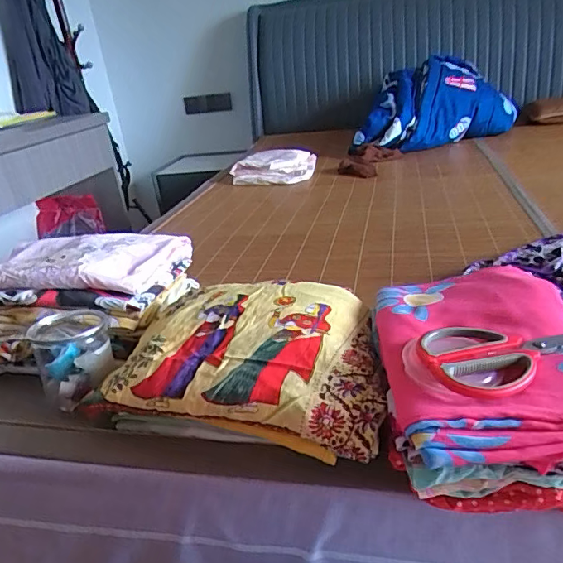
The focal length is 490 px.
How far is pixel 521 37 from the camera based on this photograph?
90.88 inches

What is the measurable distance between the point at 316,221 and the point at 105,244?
0.566 m

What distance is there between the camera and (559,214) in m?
1.082

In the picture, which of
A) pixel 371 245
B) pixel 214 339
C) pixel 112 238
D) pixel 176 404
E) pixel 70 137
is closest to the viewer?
pixel 176 404

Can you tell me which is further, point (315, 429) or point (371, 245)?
point (371, 245)

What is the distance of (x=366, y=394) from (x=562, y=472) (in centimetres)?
16.3

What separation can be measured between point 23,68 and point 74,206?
0.663 meters

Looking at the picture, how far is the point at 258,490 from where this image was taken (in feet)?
1.565

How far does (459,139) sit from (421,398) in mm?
1682

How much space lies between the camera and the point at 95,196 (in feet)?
6.944

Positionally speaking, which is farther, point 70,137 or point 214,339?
point 70,137

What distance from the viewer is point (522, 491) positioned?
403 mm

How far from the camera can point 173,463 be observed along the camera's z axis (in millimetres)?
503

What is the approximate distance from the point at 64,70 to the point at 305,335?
225.7 cm

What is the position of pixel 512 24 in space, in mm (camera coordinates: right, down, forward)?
(1052, -1173, 2246)

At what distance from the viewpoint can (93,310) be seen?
24.68 inches

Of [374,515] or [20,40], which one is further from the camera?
[20,40]

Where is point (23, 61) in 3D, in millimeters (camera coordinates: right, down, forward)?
(-1146, -977, 2188)

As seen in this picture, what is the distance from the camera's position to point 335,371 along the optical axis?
47.4 centimetres

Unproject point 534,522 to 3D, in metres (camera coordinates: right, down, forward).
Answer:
(0.213, 0.203, 0.414)

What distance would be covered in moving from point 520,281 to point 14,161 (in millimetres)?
1511

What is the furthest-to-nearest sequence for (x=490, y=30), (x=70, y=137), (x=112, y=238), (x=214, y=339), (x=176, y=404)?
(x=490, y=30) → (x=70, y=137) → (x=112, y=238) → (x=214, y=339) → (x=176, y=404)

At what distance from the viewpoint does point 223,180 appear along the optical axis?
169.2cm
